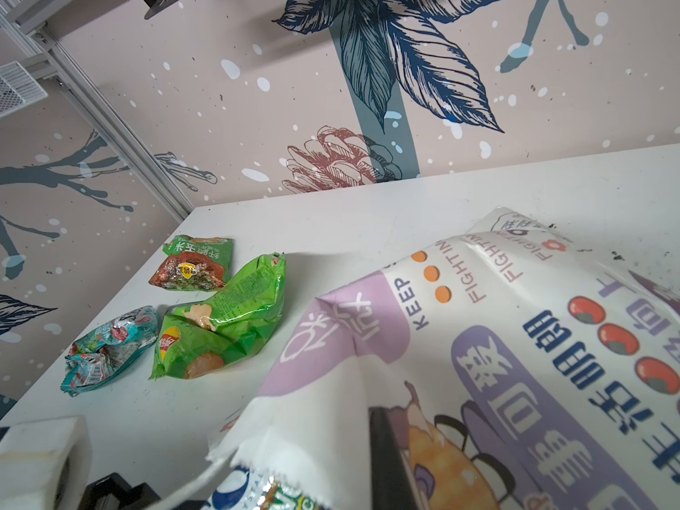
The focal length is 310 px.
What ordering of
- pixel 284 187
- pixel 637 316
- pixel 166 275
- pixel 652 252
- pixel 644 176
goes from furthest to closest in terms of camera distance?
pixel 284 187, pixel 166 275, pixel 644 176, pixel 652 252, pixel 637 316

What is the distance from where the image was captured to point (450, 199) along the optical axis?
46.4 cm

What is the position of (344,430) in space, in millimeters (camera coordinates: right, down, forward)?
(1, 42, 80)

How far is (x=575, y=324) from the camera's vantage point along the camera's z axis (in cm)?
12.8

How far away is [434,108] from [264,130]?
1.080 feet

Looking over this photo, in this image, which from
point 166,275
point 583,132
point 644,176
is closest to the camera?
point 644,176

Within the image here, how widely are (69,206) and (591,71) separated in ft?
3.059

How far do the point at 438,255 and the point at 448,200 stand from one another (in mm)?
328

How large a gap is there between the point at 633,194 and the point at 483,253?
337mm

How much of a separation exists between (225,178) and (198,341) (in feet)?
1.543

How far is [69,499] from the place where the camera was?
0.423 ft

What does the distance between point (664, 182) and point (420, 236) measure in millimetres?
299

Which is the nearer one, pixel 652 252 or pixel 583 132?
pixel 652 252

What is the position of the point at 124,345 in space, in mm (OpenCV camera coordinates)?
(-300, 119, 463)

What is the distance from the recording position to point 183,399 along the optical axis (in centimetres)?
41.2

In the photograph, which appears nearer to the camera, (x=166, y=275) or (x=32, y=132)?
(x=166, y=275)

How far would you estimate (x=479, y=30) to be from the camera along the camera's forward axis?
0.382 meters

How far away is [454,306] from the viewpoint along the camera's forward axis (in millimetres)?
143

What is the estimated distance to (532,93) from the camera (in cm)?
40.4

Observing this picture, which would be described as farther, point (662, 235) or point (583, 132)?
point (583, 132)

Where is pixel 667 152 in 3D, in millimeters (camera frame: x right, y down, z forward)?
(428, -124, 356)

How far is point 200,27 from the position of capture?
51.9cm

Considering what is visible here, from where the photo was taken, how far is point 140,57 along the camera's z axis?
23.45 inches
